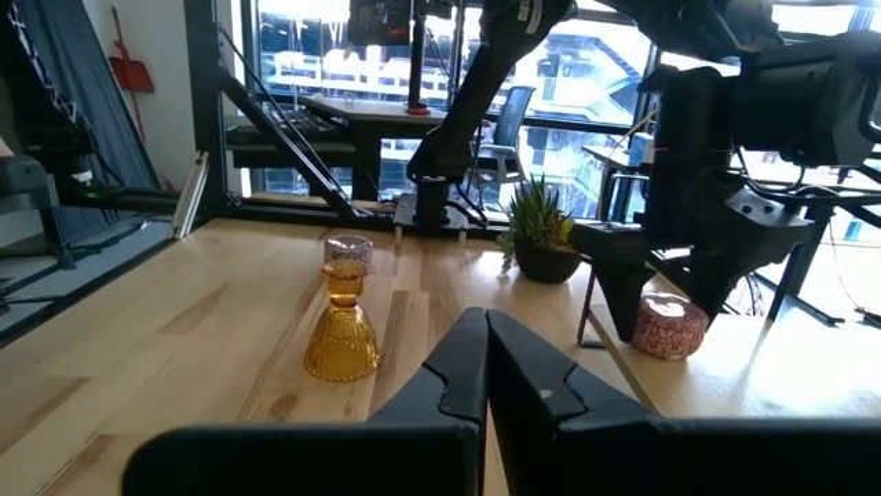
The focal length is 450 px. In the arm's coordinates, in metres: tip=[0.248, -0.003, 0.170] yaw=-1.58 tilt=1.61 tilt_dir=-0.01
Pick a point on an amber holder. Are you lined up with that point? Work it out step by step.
Amber holder: at (342, 331)
Going straight down, the gripper lands: below the image
Gap right in the image ≈ -0.088 m
Gap up in the image ≈ 0.246 m
Image right, in the arm's axes = (cos(yaw), sin(yaw)) = (cos(-1.58), sin(-1.58)) = (-0.009, -1.000)
Image up, in the arm's axes = (-sin(yaw), cos(yaw)) = (1.000, -0.009)
Move = gap right × image right + gap up × image up = -0.088 × (-0.009, -1.000) + 0.246 × (1.000, -0.009) = (0.247, 0.086) m
Target = tip + move = (0.248, -0.003) + (0.247, 0.086) = (0.495, 0.083) m
Distance to move = √(0.247² + 0.086²) = 0.262 m
Lined up (within 0.02 m)? 0.262 ≥ 0.02, so no
